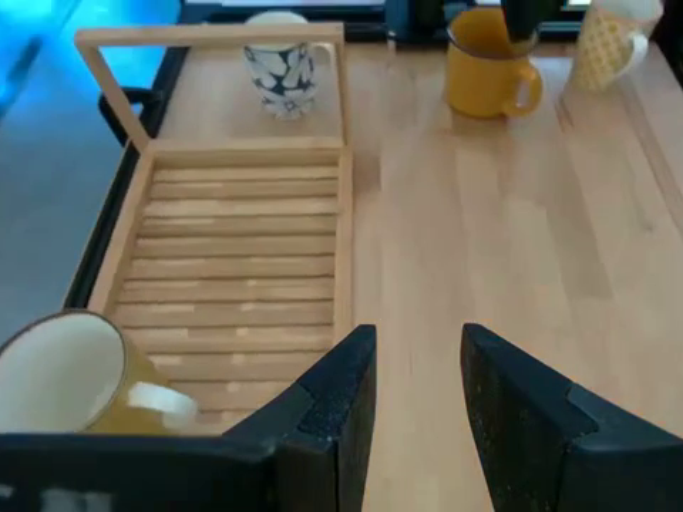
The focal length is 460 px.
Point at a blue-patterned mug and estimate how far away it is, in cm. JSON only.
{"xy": [279, 63], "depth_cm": 53.5}
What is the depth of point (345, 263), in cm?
47.6
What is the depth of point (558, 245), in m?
0.51
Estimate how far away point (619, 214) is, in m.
0.53
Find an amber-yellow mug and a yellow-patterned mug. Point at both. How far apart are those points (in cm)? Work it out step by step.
Amber-yellow mug: pixel (488, 70), depth ≈ 54.9 cm
Yellow-patterned mug: pixel (621, 56), depth ≈ 57.9 cm
Gap across the image ≈ 17.9 cm
Depth gap = 57.9 - 54.9 = 3.0 cm
Straight-line distance = sqrt(gap across the image^2 + depth gap^2) = sqrt(17.9^2 + 3.0^2) = 18.1 cm
